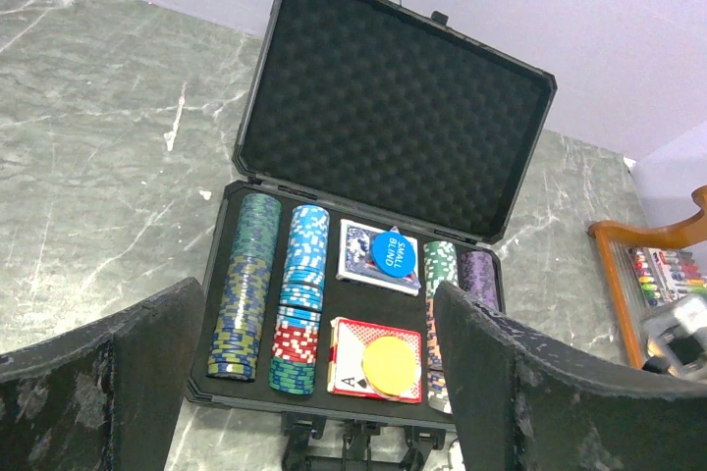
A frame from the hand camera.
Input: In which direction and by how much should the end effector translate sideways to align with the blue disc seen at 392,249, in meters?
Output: right by 0.063 m
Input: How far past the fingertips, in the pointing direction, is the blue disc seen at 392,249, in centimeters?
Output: about 18.3 cm
